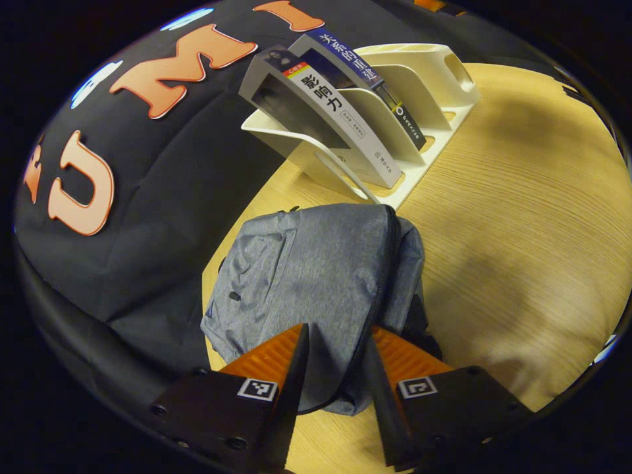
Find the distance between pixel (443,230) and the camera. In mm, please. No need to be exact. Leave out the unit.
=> 181
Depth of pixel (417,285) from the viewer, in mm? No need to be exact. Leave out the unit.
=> 158
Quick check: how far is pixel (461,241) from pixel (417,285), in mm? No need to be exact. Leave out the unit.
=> 65
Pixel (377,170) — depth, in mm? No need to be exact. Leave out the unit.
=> 231
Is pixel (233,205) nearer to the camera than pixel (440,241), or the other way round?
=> pixel (440,241)
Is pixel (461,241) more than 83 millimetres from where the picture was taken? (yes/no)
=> Yes
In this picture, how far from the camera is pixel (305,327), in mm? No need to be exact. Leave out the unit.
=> 139
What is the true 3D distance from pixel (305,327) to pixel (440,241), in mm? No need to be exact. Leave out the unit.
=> 151
